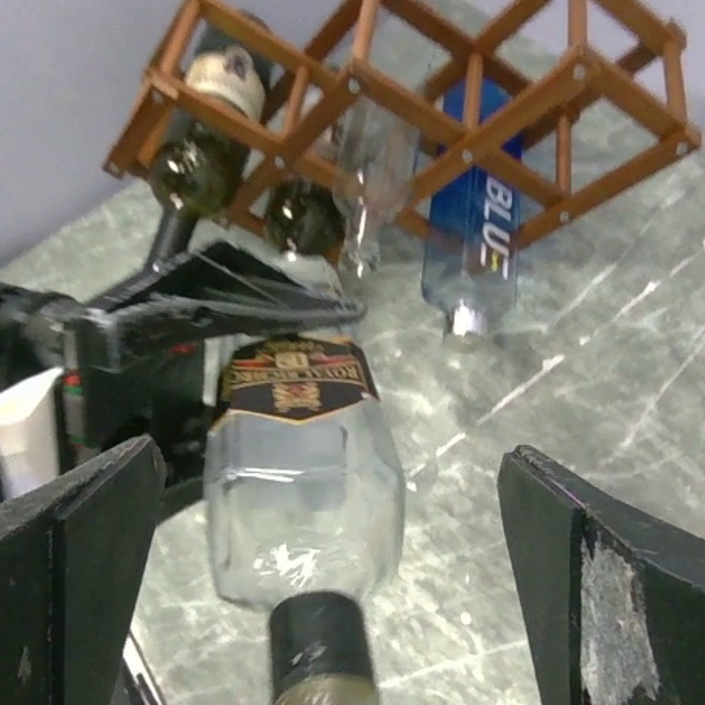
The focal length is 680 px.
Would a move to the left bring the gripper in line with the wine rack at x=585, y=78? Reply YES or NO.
NO
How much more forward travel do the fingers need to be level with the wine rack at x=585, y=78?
0.353 meters
